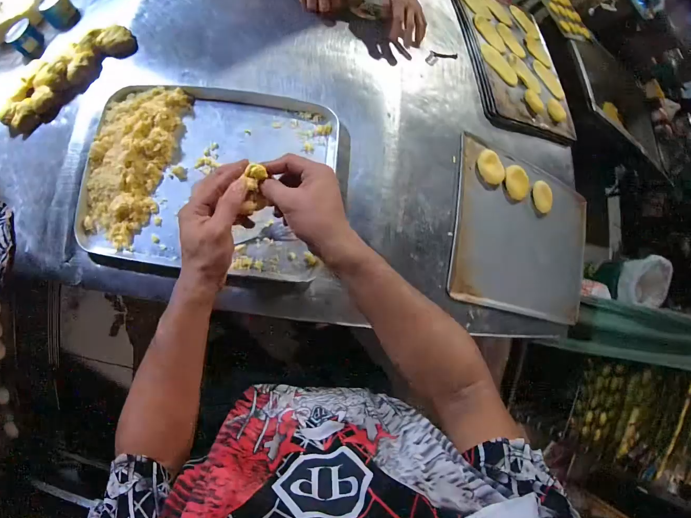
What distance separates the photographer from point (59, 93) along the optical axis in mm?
354

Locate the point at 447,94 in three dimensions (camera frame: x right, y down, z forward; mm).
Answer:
(232, -344, 600)

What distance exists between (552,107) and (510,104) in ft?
0.640

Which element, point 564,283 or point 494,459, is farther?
point 564,283

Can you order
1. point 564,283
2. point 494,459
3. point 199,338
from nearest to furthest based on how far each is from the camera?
point 494,459 < point 199,338 < point 564,283

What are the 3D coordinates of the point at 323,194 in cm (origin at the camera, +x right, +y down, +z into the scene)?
(-2.3, -7.1, 34.8)

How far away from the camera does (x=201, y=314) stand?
0.323 m

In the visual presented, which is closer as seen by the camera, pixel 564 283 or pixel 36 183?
pixel 36 183

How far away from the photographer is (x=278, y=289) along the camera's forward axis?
48.5cm

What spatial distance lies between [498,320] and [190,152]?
0.639m

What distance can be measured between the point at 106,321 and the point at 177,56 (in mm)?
1183

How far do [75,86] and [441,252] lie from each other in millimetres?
748

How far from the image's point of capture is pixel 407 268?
21.25 inches

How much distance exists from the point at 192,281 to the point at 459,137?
564mm

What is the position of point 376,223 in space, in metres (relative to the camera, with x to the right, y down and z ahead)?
(0.051, -0.059, 0.531)

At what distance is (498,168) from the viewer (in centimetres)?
59.2

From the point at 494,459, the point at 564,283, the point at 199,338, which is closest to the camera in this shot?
the point at 494,459

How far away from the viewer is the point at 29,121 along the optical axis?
1.125 feet

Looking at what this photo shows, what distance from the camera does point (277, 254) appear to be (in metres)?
0.489

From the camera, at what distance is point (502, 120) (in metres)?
0.627

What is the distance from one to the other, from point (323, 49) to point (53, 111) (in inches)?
21.24

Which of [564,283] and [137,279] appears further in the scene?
[564,283]

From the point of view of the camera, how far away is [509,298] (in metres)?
0.586
